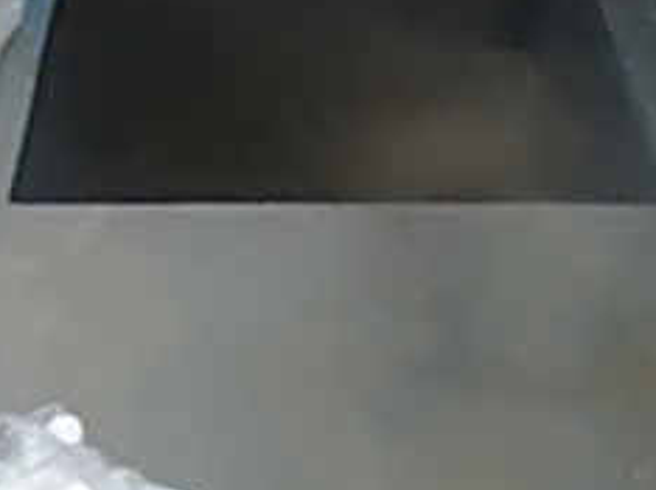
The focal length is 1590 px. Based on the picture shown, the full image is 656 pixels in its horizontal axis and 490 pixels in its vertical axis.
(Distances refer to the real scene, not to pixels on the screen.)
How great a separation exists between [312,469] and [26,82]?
1.135 ft

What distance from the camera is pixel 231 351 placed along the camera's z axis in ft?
3.081

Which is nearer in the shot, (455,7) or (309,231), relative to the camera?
(309,231)

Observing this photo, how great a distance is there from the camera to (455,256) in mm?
1011

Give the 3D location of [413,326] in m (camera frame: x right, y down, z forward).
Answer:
(0.053, 0.050, 0.981)

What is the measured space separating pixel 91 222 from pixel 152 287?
0.066 meters

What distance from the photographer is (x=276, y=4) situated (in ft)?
4.693

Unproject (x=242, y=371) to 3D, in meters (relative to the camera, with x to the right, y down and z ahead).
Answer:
(-0.049, 0.073, 0.939)

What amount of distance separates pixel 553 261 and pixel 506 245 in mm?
34

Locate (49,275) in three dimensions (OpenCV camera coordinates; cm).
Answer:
(-15.8, 1.7, 92.4)

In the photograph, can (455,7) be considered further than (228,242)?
Yes

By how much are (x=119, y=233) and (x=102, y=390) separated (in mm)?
107

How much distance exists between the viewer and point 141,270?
0.935 metres

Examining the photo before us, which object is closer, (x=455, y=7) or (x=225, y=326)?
(x=225, y=326)

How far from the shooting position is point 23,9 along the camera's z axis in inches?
43.40

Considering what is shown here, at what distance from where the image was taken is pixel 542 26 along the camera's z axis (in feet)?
4.779

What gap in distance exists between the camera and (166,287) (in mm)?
937

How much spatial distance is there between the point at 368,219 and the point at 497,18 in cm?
52.2

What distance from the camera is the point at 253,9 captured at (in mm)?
1427

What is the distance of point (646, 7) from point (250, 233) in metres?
0.415

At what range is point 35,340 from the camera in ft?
2.899
